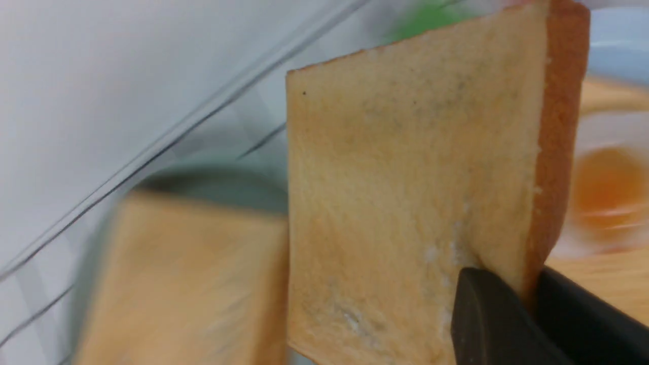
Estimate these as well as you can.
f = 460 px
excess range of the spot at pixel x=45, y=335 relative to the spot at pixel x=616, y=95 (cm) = 8.6
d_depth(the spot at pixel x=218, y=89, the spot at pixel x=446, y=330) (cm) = 19.7
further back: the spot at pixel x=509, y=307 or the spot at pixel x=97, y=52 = spot at pixel x=97, y=52
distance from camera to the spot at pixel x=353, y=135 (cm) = 15.0
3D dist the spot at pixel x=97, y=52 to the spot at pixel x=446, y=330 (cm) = 23.0
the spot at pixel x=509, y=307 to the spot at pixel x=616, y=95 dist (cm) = 20.6
